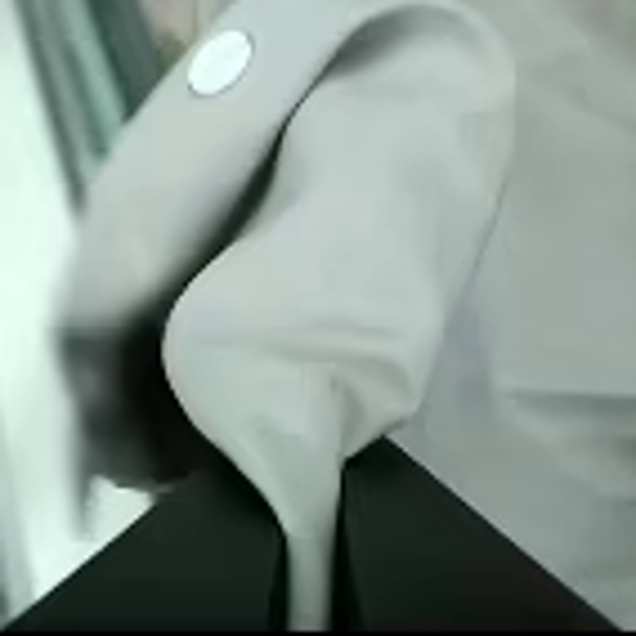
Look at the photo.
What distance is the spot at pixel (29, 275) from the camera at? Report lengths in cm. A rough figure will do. Roughly 54 cm.
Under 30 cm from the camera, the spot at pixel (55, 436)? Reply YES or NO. NO
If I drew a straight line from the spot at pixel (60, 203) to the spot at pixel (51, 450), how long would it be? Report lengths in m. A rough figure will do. ~0.15 m
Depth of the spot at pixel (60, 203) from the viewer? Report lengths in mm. Around 556 mm.
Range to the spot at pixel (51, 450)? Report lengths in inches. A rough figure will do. The depth is 19 in.
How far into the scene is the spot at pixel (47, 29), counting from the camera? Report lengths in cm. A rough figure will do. Around 64 cm.
